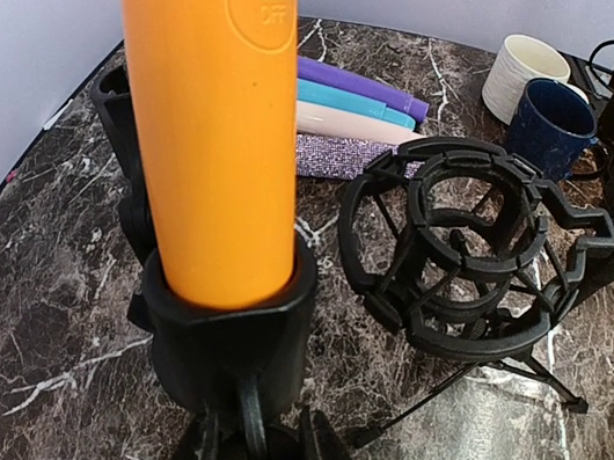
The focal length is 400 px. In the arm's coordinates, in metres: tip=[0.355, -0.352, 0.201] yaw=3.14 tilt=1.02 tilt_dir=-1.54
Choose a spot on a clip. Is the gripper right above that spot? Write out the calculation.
Clip: at (226, 333)
Where the gripper would land: (260, 429)
Offset right in the image ≈ -0.005 m
Offset up in the image ≈ 0.017 m
Image right, in the arm's axes = (cos(yaw), sin(yaw)) = (cos(3.14), sin(3.14)) = (-1.000, 0.002)
Image up, in the arm's axes = (-sin(yaw), cos(yaw)) = (-0.002, -1.000)
Move = offset right × image right + offset up × image up = -0.005 × (-1.000, 0.002) + 0.017 × (-0.002, -1.000) = (0.005, -0.017) m
Goal = tip + move = (0.355, -0.352) + (0.005, -0.017) = (0.360, -0.369) m
Length of the move = √(0.005² + (-0.017)²) = 0.018 m
Lined up (within 0.02 m)? 0.018 < 0.02, so yes
